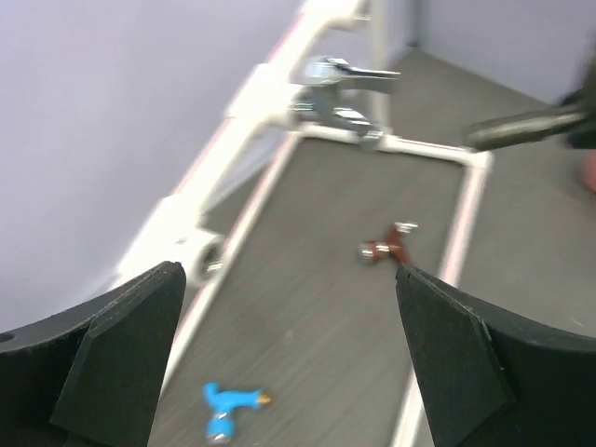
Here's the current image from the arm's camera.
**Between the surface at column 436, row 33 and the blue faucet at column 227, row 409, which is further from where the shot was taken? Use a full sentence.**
In this photo, of the blue faucet at column 227, row 409 and the surface at column 436, row 33, the more distant one is the surface at column 436, row 33.

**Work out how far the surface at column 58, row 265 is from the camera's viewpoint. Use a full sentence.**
The distance between the lens and the surface at column 58, row 265 is 66.9 cm.

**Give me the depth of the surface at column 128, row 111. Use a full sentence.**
The camera is separated from the surface at column 128, row 111 by 58.8 cm.

